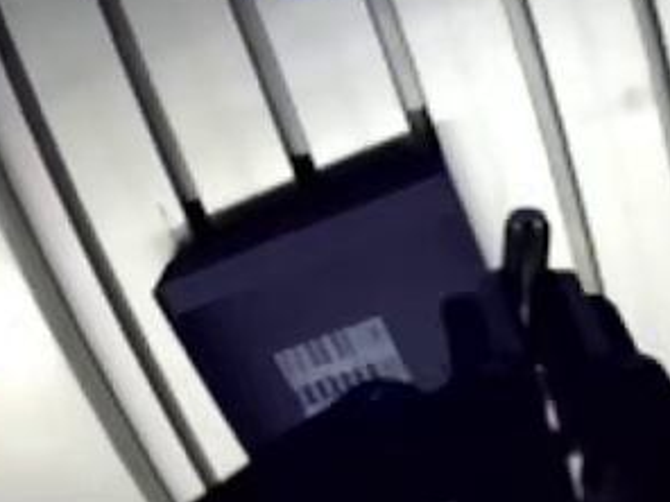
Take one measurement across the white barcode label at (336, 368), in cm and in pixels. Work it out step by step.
True size ≈ 5.0 cm
Edges: (290, 384), (395, 348)
Size in the image = √((395 - 290)² + (384 - 348)²) = 111 px
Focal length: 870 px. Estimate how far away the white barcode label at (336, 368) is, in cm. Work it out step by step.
Depth = focal length · true size / size in the image = 870 · 5.0 / 111 = 39.2 cm
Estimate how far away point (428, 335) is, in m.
0.371
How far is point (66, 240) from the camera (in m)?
0.365
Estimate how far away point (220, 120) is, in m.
0.344
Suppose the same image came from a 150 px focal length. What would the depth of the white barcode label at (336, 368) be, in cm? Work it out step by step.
Depth = focal length · true size / size in the image = 150 · 5.0 / 111 = 6.8 cm
